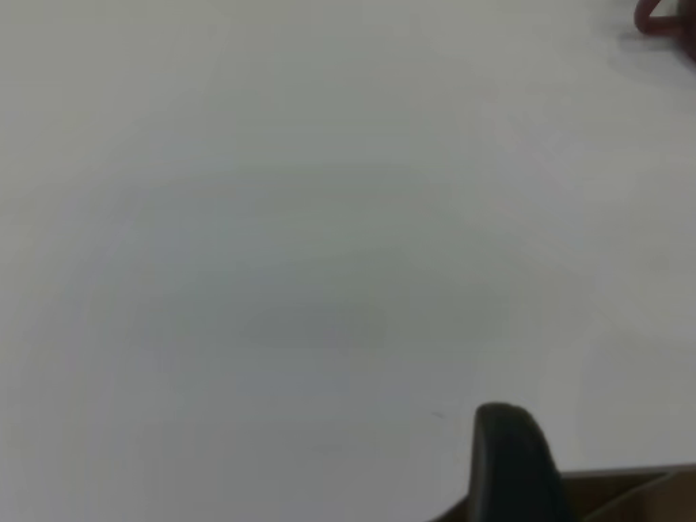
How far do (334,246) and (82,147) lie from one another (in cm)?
17.0

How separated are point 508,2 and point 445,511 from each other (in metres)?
0.343

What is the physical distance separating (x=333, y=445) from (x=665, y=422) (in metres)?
0.176

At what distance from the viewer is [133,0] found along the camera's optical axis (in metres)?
0.567

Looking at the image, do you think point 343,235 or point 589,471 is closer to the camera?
point 589,471

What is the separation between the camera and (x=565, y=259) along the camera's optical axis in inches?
19.13

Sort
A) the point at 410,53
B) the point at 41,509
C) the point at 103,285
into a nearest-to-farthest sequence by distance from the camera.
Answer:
the point at 41,509 → the point at 103,285 → the point at 410,53

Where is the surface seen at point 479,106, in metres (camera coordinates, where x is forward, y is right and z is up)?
(0.533, 0.084, 0.099)

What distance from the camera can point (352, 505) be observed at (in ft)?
1.386

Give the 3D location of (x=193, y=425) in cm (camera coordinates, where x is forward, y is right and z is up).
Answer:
(43.9, -8.2, -8.7)

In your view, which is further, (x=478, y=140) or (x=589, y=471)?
(x=478, y=140)

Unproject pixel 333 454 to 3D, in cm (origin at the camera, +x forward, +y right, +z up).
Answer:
(43.3, -0.8, -10.2)

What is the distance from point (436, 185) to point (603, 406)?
0.526 ft

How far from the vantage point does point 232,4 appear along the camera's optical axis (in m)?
0.567

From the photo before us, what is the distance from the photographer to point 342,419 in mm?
441

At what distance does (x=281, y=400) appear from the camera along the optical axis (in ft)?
1.462

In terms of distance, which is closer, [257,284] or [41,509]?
[41,509]

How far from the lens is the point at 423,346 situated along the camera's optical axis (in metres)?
0.460

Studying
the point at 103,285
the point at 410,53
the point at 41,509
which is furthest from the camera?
the point at 410,53

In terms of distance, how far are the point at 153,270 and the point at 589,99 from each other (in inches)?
11.53

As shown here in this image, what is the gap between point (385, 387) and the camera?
1.476 feet

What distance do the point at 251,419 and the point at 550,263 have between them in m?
0.193

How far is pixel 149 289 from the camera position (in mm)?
473
